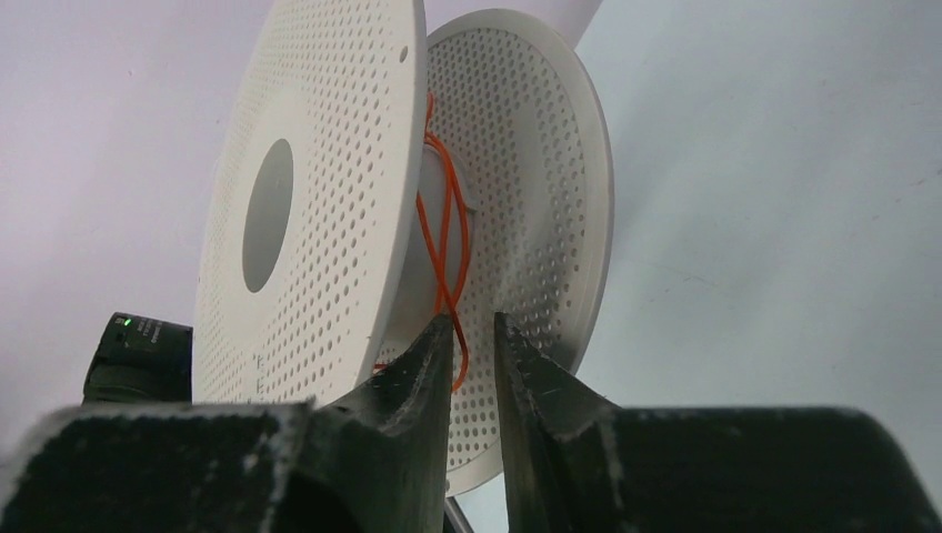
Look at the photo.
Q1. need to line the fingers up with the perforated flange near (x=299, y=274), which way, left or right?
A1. left

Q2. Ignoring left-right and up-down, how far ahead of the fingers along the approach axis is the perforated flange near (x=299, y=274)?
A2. 0.6 centimetres

